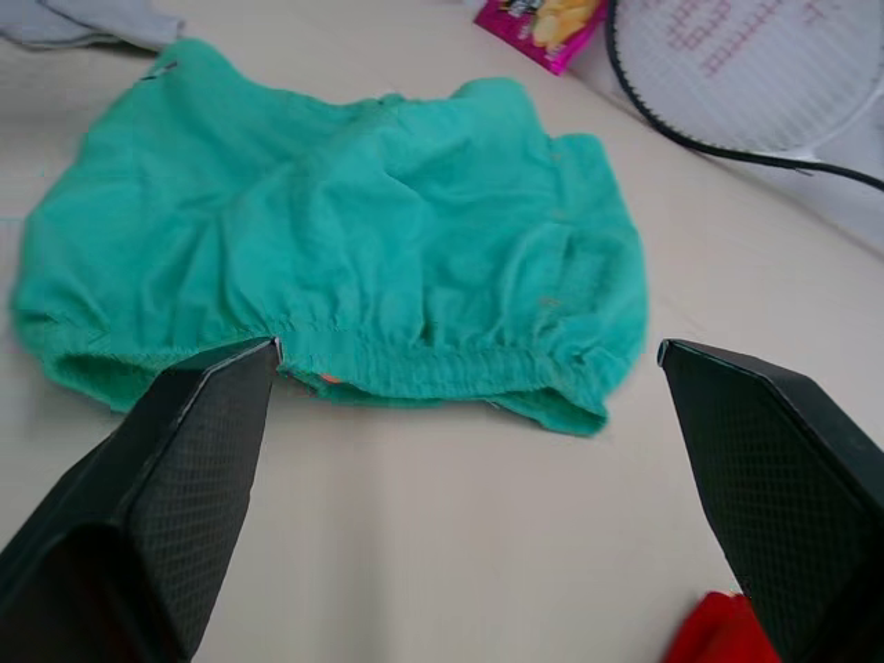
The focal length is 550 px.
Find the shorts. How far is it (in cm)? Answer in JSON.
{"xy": [347, 249], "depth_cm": 23.5}
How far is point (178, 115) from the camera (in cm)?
29.7
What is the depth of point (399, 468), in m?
0.20
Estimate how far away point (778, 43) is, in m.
0.58
